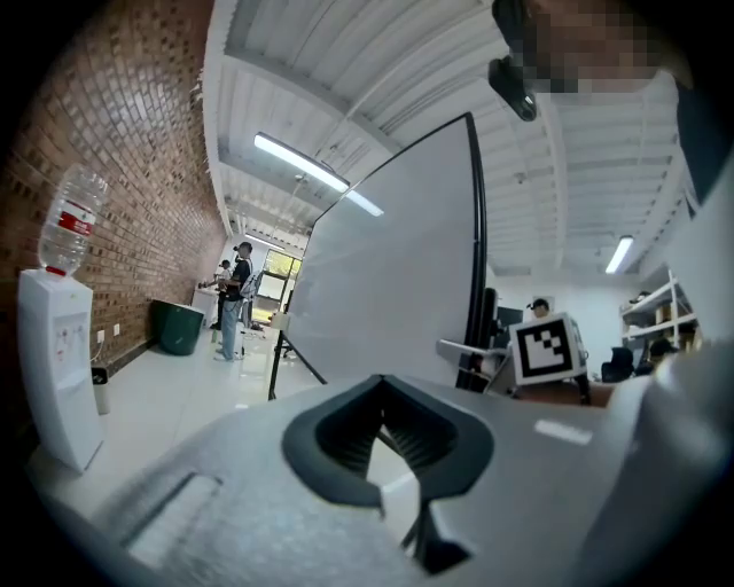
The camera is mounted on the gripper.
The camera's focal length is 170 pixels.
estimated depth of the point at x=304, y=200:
2.30 metres
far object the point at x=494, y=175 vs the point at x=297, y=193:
the point at x=297, y=193
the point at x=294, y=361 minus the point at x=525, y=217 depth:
0.93 metres
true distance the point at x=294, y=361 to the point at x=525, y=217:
4.05 metres
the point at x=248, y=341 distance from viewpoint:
2.87 metres
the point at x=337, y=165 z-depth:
1.76 metres
